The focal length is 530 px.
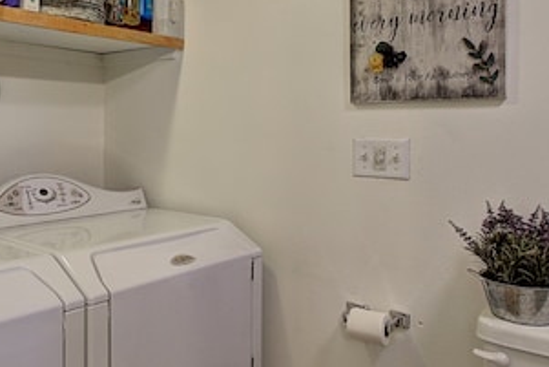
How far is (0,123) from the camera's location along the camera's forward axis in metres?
1.85

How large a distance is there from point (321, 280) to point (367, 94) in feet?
2.03

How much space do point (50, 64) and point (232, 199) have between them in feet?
3.00

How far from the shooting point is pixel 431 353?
1623 millimetres

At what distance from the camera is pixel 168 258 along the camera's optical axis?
153cm

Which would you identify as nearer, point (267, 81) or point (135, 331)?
point (135, 331)

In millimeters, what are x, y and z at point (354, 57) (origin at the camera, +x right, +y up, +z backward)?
(237, 388, -1656)

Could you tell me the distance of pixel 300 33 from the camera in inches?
69.3

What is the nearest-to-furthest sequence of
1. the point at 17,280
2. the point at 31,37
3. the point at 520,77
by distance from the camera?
the point at 17,280
the point at 520,77
the point at 31,37

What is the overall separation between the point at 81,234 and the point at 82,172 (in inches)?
28.3

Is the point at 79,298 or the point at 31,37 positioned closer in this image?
the point at 79,298

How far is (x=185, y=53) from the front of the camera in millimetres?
2033

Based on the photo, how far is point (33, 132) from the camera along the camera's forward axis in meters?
1.98

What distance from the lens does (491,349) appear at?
135cm

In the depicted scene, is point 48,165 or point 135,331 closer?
point 135,331

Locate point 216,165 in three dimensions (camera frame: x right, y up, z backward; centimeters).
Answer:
(-23, 7, -199)

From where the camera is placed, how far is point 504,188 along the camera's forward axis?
59.1 inches

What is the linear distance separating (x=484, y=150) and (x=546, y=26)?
34 centimetres

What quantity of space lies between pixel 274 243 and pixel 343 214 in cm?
29

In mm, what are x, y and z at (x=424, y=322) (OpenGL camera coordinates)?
(416, -393, -1630)

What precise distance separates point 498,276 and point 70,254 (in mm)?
1041

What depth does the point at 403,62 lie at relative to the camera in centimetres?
158

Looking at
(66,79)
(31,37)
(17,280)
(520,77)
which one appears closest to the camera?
(17,280)
